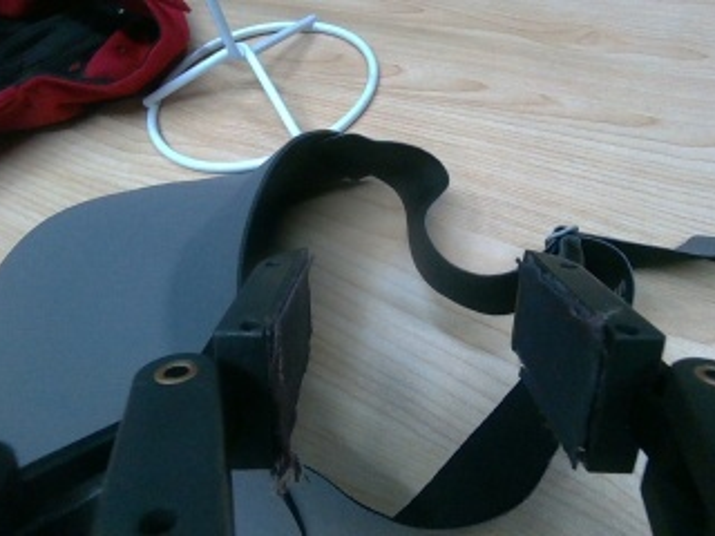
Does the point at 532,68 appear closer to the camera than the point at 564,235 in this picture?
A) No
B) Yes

A

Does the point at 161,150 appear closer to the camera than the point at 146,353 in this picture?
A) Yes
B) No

B

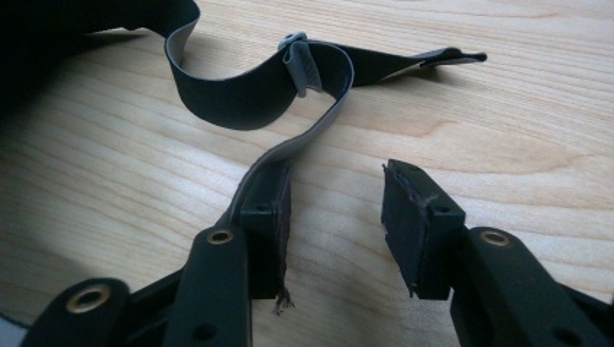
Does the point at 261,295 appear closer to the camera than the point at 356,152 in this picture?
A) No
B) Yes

B

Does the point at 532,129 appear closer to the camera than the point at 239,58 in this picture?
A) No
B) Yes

B

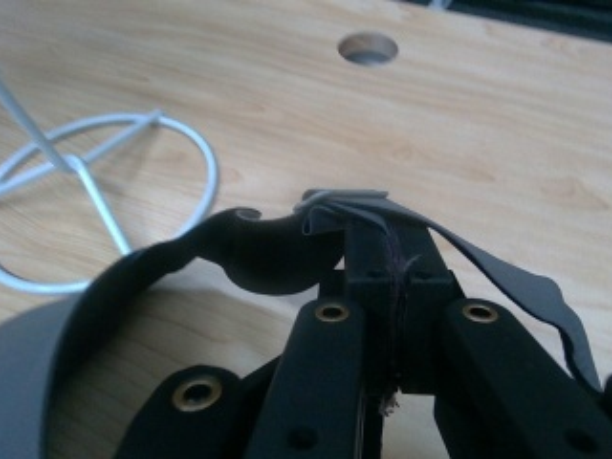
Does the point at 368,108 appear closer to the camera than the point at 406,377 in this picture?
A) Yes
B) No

B

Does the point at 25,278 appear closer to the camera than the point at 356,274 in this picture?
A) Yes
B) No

B

